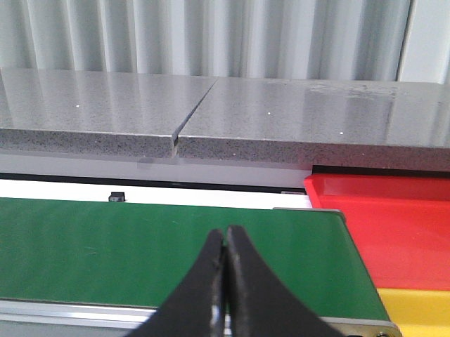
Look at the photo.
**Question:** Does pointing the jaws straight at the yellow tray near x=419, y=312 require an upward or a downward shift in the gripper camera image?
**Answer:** down

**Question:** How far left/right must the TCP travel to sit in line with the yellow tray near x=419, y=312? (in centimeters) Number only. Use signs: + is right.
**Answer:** 17.9

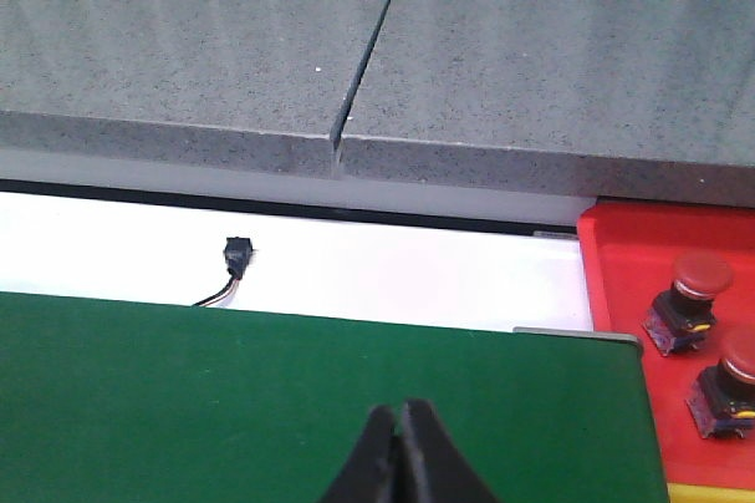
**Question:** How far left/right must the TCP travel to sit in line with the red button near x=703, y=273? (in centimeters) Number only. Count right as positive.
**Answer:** 19.8

